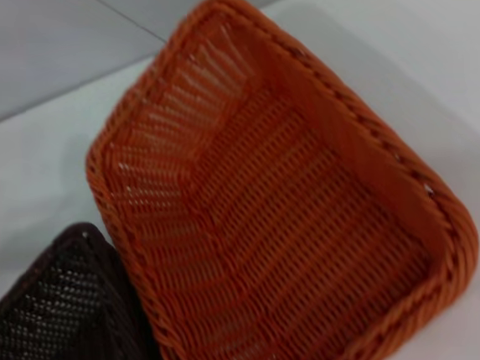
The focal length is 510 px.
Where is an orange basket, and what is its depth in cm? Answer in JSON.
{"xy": [282, 210], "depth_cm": 41.0}
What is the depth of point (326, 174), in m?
0.395
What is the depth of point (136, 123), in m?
0.435
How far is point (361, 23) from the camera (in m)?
0.424
